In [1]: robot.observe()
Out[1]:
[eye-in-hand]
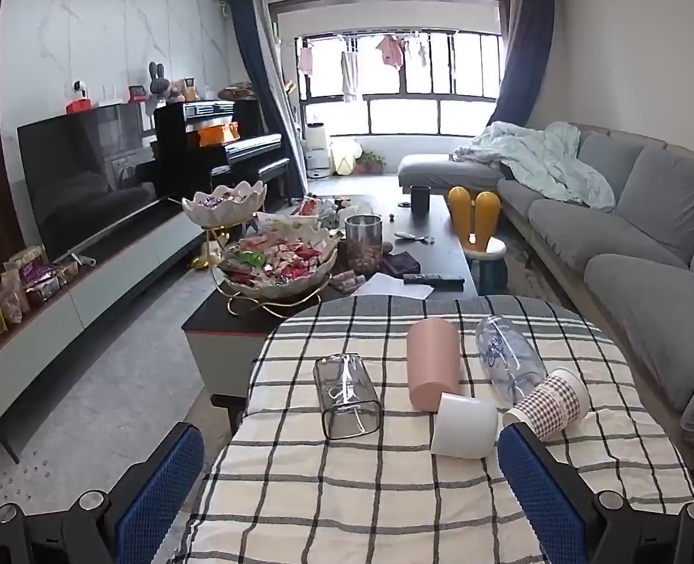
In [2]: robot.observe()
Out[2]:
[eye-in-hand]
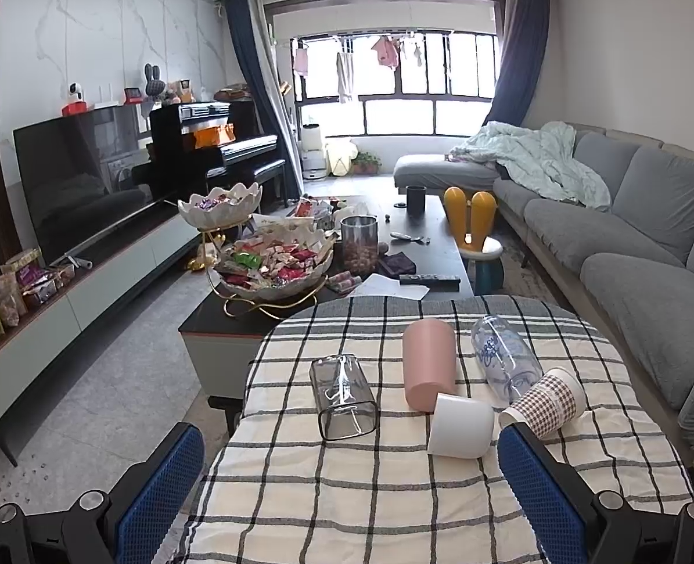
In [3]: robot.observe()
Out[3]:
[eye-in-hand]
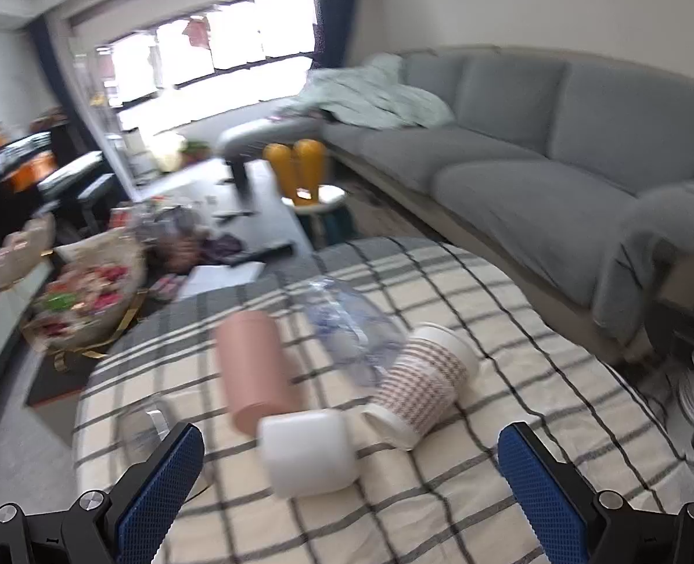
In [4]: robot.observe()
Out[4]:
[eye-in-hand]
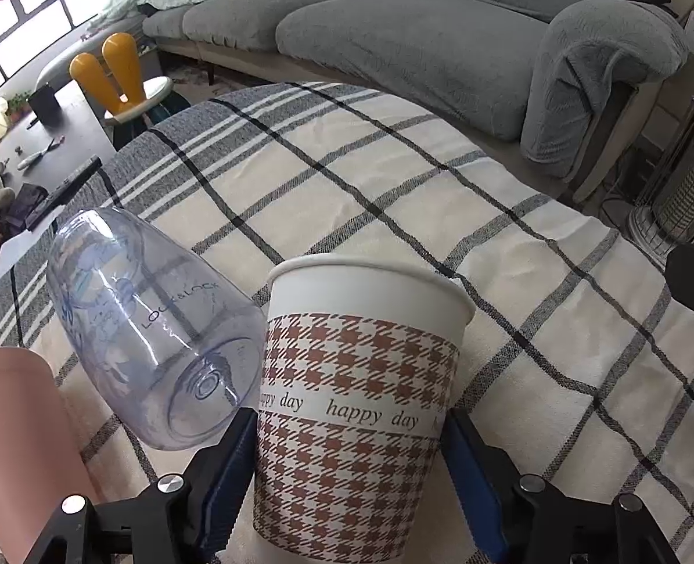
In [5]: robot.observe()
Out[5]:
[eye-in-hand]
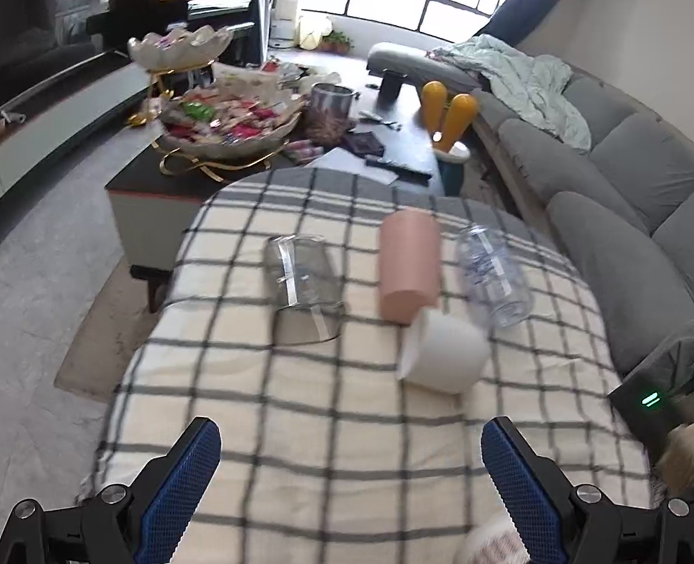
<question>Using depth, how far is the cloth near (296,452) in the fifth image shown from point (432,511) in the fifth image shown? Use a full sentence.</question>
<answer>A straight line from the cloth near (296,452) in the fifth image shown to point (432,511) in the fifth image shown would be 0.12 meters long.</answer>
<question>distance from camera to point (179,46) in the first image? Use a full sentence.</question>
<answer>The estimated depth of point (179,46) in the first image from the camera is 2.27 meters.</answer>
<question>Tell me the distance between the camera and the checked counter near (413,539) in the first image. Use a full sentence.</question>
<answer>The checked counter near (413,539) in the first image lies at roughly 0.26 meters from the camera.</answer>
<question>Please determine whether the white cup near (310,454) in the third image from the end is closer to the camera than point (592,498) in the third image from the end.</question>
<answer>No</answer>
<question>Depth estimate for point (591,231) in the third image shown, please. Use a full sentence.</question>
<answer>The camera's distance to point (591,231) in the third image shown comes out to 0.68 meters.</answer>
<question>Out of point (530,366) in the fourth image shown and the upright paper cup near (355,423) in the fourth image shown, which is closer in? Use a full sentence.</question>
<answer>Of the two, point (530,366) in the fourth image shown and the upright paper cup near (355,423) in the fourth image shown, the one nearest the camera is the upright paper cup near (355,423) in the fourth image shown.</answer>
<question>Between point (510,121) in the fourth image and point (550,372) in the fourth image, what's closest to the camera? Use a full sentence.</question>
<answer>Comparing point (510,121) in the fourth image with point (550,372) in the fourth image, the nearer to the camera is point (550,372) in the fourth image.</answer>
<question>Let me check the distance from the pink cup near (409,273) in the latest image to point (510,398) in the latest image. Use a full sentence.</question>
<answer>The actual distance between the pink cup near (409,273) in the latest image and point (510,398) in the latest image is close to 0.17 meters.</answer>
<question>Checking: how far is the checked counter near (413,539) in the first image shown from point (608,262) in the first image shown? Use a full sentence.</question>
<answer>The Euclidean distance from the checked counter near (413,539) in the first image shown to point (608,262) in the first image shown measures 1.16 meters.</answer>
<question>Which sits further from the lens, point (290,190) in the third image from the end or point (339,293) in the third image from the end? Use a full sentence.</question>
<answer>Ranking point (339,293) in the third image from the end and point (290,190) in the third image from the end by depth, the farther comes out as point (290,190) in the third image from the end.</answer>
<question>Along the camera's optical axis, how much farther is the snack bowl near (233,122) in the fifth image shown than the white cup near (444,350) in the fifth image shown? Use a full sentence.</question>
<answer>Depth-wise, the snack bowl near (233,122) in the fifth image shown exceeds the white cup near (444,350) in the fifth image shown by 0.34 meters.</answer>
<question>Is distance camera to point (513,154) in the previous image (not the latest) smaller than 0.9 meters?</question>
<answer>Yes</answer>
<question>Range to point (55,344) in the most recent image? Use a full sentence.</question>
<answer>The picture puts point (55,344) in the most recent image at a depth of 0.73 meters.</answer>
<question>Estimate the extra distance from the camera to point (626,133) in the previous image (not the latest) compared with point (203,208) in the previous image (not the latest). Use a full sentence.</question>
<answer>Along the optical axis, point (626,133) in the previous image (not the latest) is offset behind point (203,208) in the previous image (not the latest) by 0.20 meters.</answer>
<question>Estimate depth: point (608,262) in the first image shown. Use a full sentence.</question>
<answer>Looking through the camera, point (608,262) in the first image shown is about 0.99 meters away.</answer>
